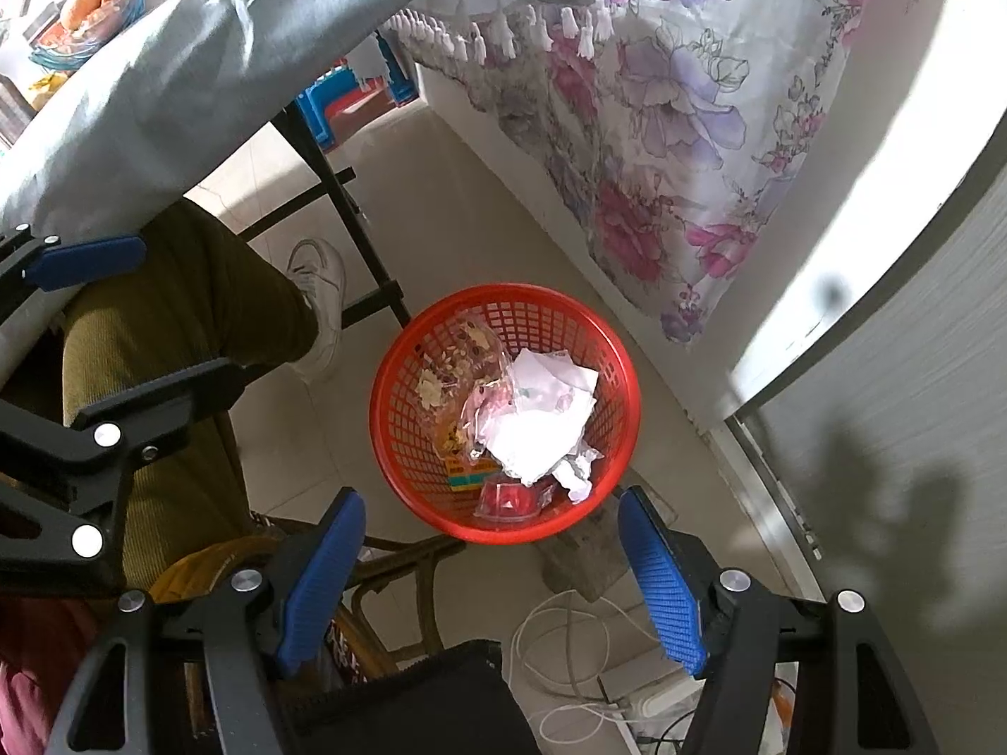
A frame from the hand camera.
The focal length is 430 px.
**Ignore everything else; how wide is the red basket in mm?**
210 millimeters

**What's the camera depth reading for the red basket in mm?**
388 millimeters

